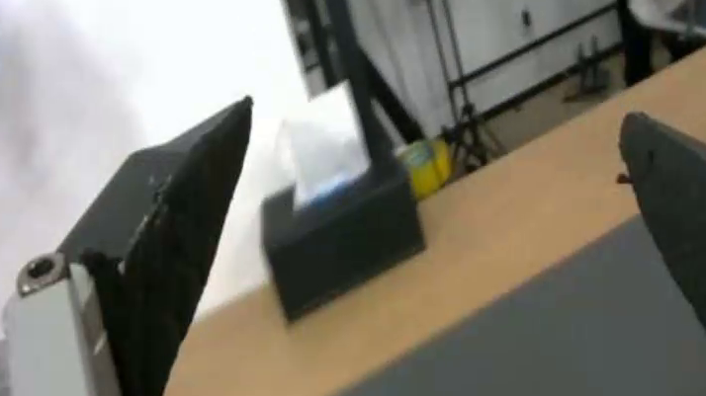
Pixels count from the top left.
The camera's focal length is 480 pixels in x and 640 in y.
Could a parallel gripper set to 19 cm close around the white tissue?
Yes.

Checking: how far is the white tissue from my camera right now?
65.8 cm.

